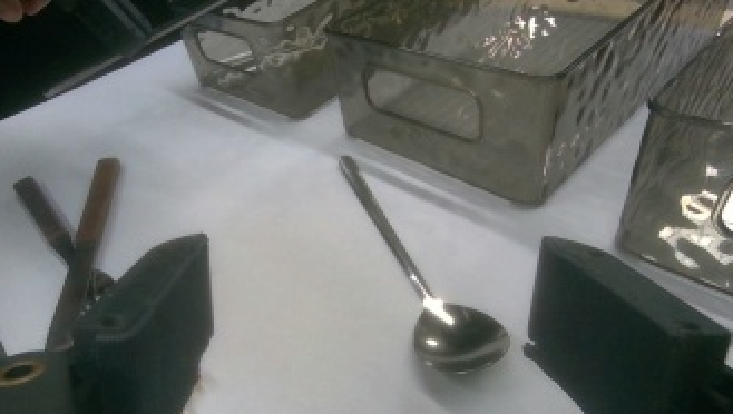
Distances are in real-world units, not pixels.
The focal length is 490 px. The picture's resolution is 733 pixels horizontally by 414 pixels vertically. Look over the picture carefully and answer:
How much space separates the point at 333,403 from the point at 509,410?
69 millimetres

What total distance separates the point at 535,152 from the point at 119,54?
264mm

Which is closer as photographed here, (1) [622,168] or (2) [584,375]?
(2) [584,375]

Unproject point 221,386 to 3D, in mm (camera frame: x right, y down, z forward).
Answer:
(-64, 79, 206)

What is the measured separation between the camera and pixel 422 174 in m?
0.304

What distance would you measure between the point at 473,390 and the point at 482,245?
0.082 meters

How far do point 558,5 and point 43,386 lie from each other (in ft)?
1.635

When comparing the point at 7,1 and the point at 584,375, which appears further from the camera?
the point at 7,1

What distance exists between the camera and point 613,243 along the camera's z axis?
0.245 m

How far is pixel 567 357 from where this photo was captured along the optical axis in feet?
0.303

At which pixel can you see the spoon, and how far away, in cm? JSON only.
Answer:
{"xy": [435, 308], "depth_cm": 21.6}

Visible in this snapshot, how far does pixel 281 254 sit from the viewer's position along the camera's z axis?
266 mm

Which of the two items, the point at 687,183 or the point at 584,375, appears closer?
the point at 584,375

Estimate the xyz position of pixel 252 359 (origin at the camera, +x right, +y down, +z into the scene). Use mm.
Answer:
(-52, 70, 215)

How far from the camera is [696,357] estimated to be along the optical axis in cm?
6.9

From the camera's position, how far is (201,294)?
90mm

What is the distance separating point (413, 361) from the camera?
0.678ft

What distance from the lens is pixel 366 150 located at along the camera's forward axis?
33.3 cm
